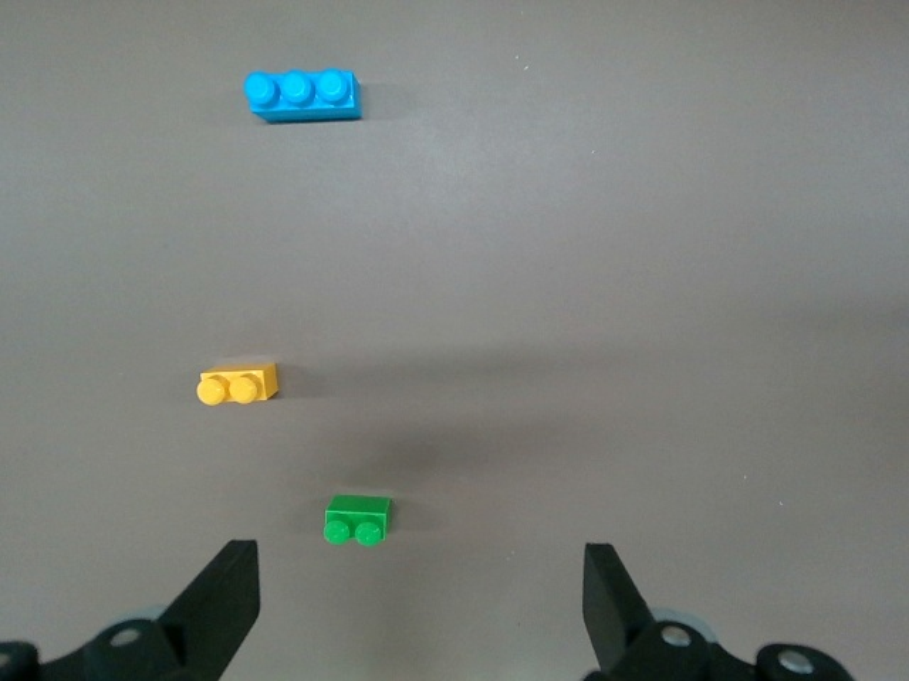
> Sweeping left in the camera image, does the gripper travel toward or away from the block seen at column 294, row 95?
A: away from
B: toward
B
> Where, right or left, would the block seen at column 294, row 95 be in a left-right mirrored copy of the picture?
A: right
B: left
A
